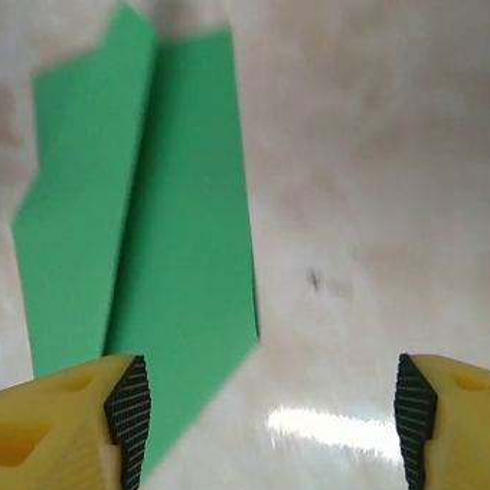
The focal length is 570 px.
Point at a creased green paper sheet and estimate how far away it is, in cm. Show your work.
Pixel: (185, 313)
Endpoints: (164, 45), (186, 425)
Size in pixels = √((186 − 164)² + (425 − 45)²) = 381 px
Real size ≈ 12.6 cm
Distance = focal length × real size ÷ size in pixels = 570 × 12.6 ÷ 381 = 18.9 cm
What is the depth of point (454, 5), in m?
0.14
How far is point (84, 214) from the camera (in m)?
0.21
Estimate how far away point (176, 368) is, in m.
0.19
